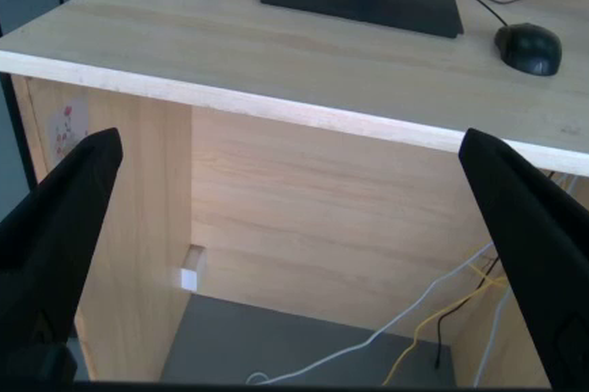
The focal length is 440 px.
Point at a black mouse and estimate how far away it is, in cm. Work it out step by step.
Position in the image: (528, 44)
Edges: (494, 40), (561, 56)
Size in pixels = √((561 − 494)² + (56 − 40)²) = 69 px
Actual size ≈ 6.6 cm
Distance from the camera = focal length × actual size / size in pixels = 440 × 6.6 / 69 = 42.1 cm
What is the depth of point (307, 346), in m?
1.166
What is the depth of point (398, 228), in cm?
101.3
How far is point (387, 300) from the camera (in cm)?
115.2
